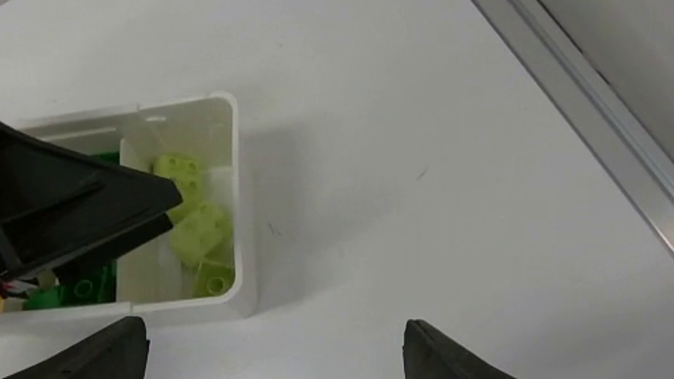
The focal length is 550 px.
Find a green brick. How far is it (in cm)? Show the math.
Position in the image: (205, 230)
Edges: (177, 253), (225, 212)
Size in the image = √((225 - 177)² + (253 - 212)²) = 63 px
Actual size ≈ 4.7 cm
Distance from the camera = focal length · actual size / size in the image = 550 · 4.7 / 63 = 41.0 cm
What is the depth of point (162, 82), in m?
0.483
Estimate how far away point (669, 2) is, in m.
0.351
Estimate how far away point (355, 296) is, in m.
0.401
